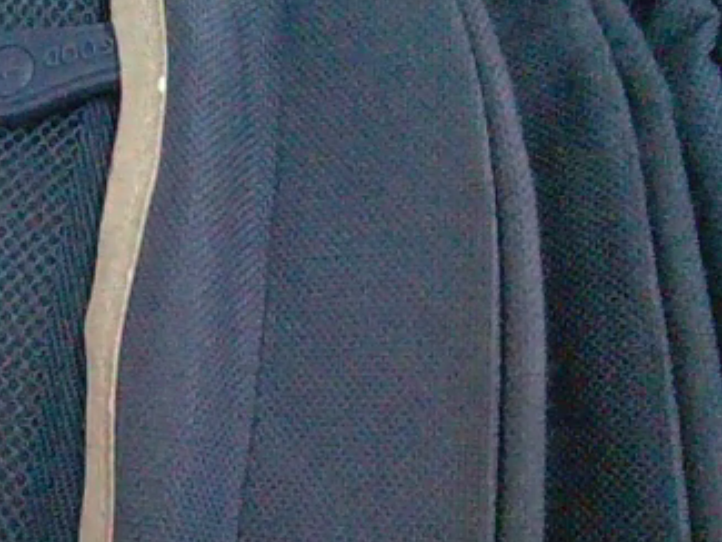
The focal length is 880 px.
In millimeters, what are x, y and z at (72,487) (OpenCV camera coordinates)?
(-36, 27, 104)

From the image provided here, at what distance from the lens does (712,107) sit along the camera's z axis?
0.124 meters

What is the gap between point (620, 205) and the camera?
0.377 ft

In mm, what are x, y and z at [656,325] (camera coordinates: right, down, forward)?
(34, 7, 109)

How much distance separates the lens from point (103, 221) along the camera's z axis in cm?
11.1

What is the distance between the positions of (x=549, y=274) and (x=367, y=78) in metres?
0.035

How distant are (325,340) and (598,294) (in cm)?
3.4

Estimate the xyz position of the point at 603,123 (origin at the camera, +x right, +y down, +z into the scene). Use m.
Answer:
(0.030, -0.018, 0.119)

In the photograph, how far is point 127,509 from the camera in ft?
0.323

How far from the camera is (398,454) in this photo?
10.5 centimetres

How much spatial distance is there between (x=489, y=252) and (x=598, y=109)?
25 mm

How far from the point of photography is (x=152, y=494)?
99mm

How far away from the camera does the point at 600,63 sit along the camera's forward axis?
12.3cm

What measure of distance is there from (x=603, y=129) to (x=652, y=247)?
0.055 feet

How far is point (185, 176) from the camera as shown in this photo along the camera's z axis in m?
0.111

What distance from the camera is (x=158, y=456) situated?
10.1cm

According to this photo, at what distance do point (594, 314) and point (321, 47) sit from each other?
50 mm

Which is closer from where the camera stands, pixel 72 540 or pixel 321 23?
pixel 72 540

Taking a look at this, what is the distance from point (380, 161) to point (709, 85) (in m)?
0.045

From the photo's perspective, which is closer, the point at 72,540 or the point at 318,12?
the point at 72,540
